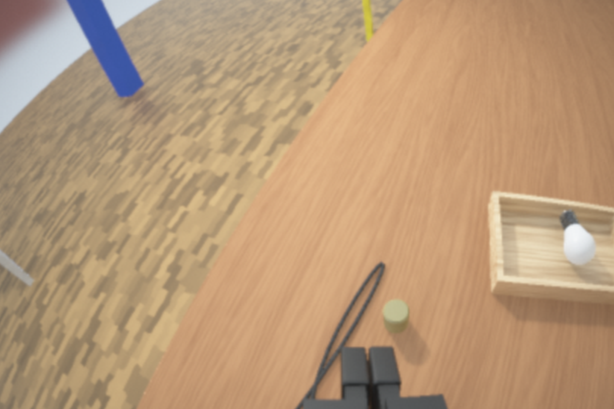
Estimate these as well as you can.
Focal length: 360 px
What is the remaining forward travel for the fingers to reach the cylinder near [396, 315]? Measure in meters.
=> 0.122m.
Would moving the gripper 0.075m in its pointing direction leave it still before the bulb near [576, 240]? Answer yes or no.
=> Yes.
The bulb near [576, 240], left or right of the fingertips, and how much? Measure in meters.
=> Right by 0.191m.
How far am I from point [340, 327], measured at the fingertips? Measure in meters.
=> 0.158m.
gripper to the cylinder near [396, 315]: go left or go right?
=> Right.
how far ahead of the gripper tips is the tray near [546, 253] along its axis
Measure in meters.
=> 0.165m.
